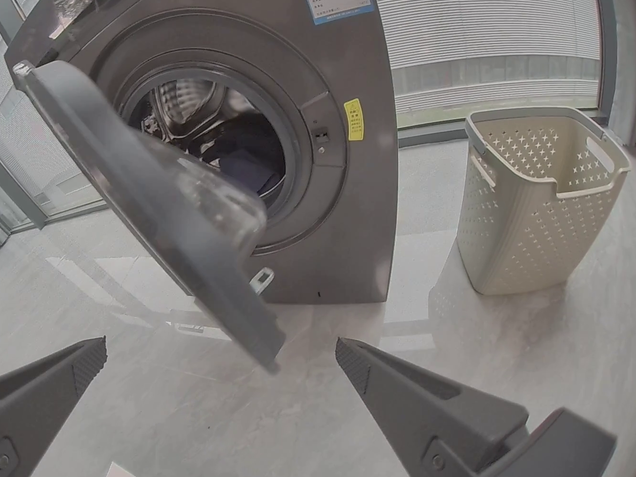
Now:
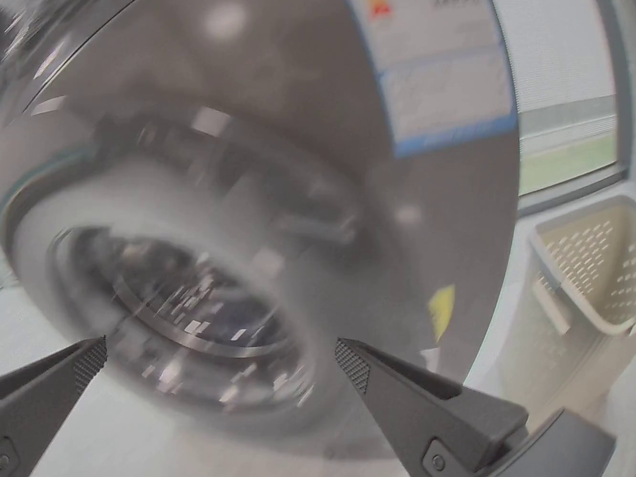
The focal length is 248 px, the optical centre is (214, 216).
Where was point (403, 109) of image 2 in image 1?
[316, 7]
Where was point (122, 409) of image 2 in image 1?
[148, 292]
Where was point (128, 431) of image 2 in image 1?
[155, 307]
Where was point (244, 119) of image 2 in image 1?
[249, 14]
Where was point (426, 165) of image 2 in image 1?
[331, 30]
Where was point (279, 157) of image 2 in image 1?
[265, 30]
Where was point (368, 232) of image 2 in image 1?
[310, 64]
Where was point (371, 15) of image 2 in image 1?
out of view
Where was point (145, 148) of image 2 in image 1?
[198, 30]
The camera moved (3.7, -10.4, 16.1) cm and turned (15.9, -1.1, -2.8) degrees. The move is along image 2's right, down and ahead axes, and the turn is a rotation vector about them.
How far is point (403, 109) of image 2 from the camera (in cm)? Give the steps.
Match in image 1: (316, 7)
Lens distortion: too large to triangulate
Depth ~ 8.6 cm
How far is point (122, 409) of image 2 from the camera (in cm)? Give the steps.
Match in image 1: (148, 292)
Lens distortion: too large to triangulate
Depth ~ 64.3 cm
